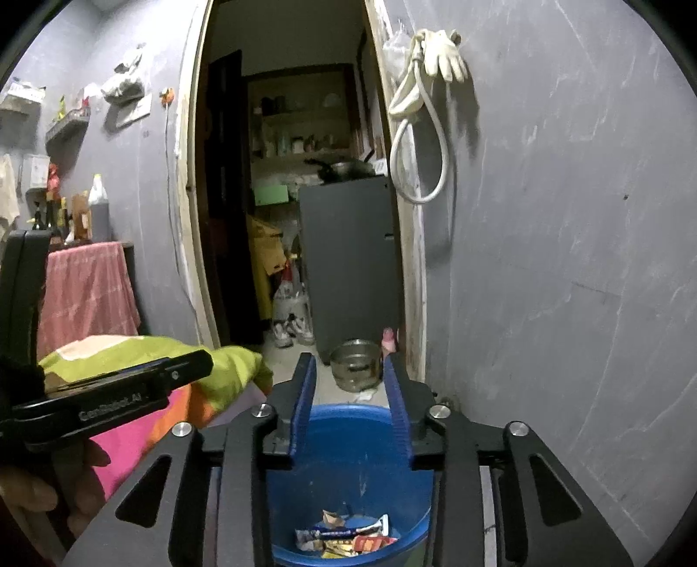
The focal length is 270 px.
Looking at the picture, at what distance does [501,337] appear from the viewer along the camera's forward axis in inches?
22.14

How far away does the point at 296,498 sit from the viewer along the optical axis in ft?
1.16

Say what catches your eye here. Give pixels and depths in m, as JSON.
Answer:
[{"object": "blue plastic bin", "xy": [348, 479], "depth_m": 0.381}, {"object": "steel pot", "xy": [355, 364], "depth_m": 1.048}]

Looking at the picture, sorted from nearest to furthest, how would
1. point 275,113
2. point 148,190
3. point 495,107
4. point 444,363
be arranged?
point 495,107 < point 148,190 < point 444,363 < point 275,113

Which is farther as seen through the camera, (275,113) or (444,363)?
(275,113)

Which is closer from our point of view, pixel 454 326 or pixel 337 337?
pixel 454 326

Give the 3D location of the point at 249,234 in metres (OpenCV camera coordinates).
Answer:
(-0.591, -0.344, 1.546)

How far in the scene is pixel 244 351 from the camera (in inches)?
14.68

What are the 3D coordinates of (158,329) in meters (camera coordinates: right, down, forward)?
(-0.660, 0.138, 0.769)

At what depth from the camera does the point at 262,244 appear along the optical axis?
5.473ft

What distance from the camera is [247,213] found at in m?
1.54

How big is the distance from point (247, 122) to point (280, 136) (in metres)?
0.30

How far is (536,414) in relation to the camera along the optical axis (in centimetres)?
41.5

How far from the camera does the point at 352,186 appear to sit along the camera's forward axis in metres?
1.10

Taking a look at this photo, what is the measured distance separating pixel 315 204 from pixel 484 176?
72.2 centimetres

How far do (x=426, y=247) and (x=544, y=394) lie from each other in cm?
54.9

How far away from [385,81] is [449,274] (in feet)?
2.27

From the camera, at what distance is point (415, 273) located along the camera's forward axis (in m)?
0.83
